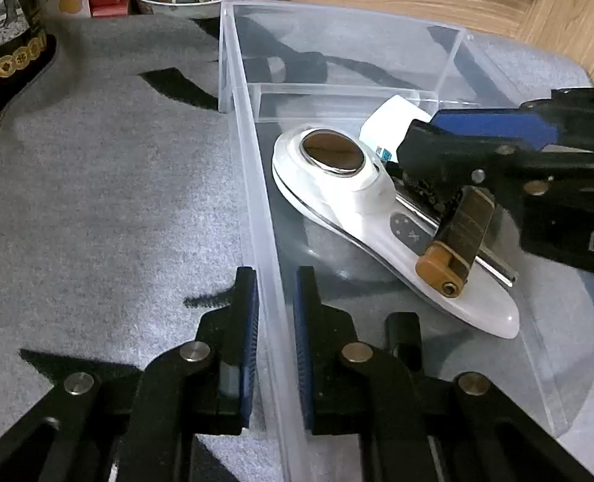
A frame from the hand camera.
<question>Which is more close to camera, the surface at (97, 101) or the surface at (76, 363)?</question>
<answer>the surface at (76, 363)</answer>
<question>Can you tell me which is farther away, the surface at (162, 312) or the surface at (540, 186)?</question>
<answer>the surface at (162, 312)</answer>
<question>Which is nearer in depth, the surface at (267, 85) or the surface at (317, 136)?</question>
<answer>the surface at (317, 136)</answer>
